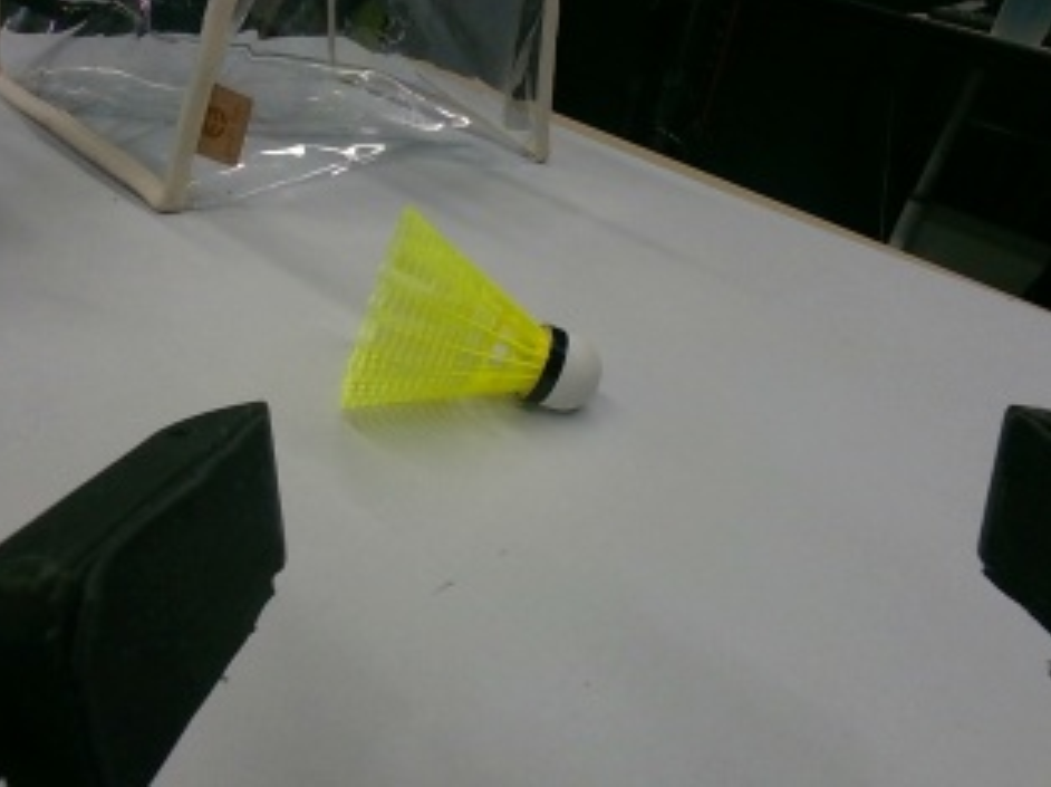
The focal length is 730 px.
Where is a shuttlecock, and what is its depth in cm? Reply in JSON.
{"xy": [466, 336], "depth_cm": 22.5}
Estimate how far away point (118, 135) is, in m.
0.353
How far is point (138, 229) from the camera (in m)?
0.304
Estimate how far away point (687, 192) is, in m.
0.493
